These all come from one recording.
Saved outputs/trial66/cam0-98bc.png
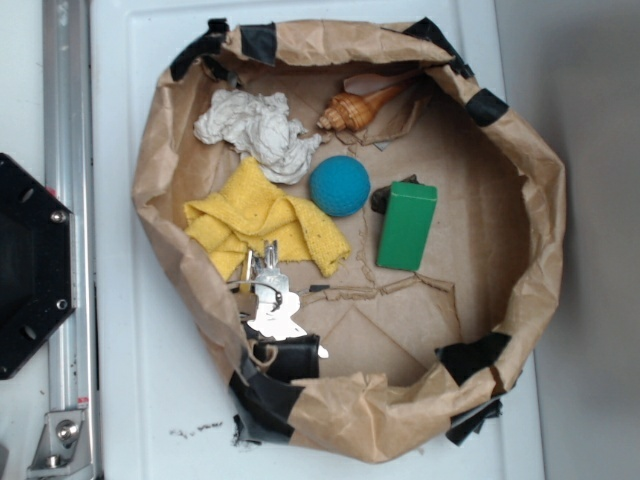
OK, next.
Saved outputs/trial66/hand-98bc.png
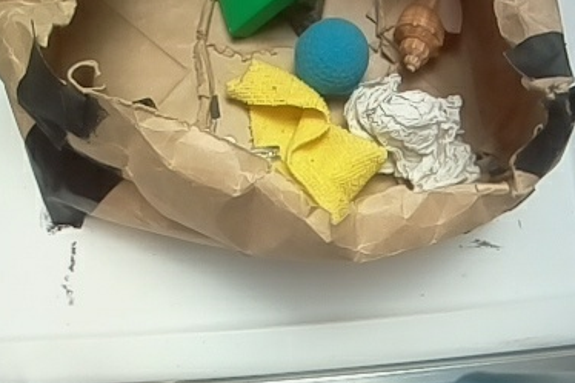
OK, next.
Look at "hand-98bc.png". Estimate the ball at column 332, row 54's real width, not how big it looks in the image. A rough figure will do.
4 cm
